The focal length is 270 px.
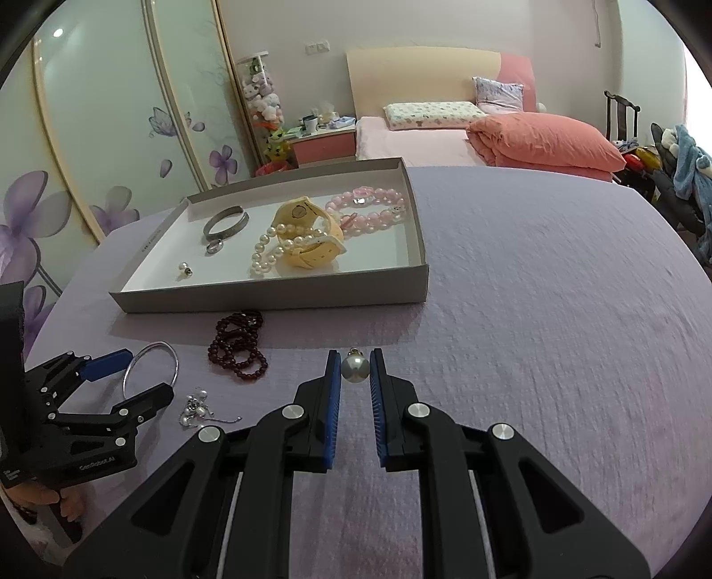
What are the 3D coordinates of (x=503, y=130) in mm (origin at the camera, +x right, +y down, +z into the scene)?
(585, -627, 834)

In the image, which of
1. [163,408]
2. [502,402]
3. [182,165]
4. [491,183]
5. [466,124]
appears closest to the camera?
[502,402]

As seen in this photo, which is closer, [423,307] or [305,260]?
[423,307]

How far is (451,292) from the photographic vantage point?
0.197m

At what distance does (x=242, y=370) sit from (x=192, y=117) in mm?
1729

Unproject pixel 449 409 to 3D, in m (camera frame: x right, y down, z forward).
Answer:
(0.053, 0.068, 0.138)

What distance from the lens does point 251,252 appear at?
0.270 m

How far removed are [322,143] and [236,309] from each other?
1.829m

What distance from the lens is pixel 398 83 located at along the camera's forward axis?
159.0cm

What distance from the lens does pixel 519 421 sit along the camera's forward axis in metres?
0.123

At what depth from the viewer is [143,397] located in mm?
135

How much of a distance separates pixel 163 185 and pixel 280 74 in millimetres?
1309

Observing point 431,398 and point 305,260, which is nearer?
point 431,398

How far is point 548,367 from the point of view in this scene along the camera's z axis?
0.459 ft

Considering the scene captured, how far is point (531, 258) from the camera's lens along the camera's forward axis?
0.208 metres

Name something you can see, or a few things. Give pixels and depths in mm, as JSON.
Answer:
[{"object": "single grey-white pearl pendant", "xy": [355, 368], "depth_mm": 117}]

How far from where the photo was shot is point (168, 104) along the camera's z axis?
3.203 feet

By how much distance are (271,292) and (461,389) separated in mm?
142
